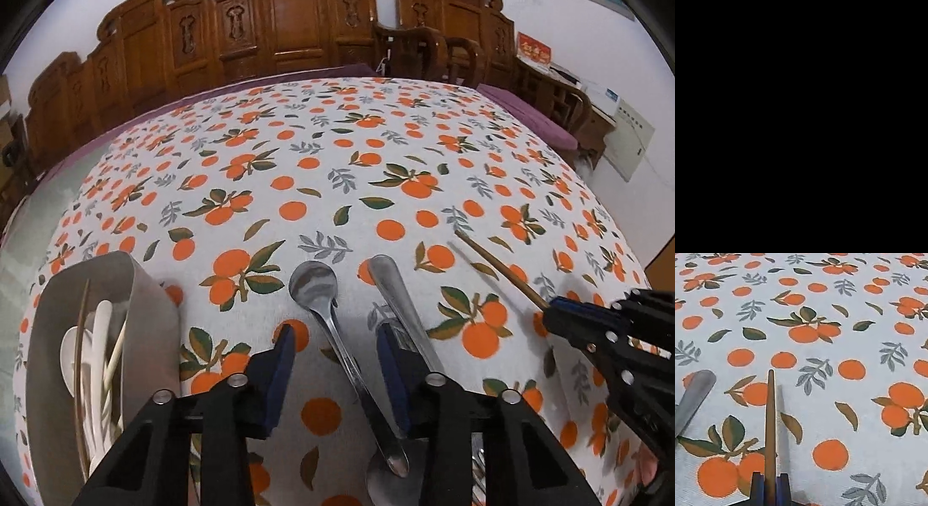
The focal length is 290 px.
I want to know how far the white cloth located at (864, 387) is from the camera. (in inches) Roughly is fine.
Approx. 8 in.
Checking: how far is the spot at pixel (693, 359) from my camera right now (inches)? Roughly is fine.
Approx. 9 in.
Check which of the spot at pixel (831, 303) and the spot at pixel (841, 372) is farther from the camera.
The spot at pixel (831, 303).
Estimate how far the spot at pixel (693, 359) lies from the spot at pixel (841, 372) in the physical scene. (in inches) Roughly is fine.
Approx. 5 in.
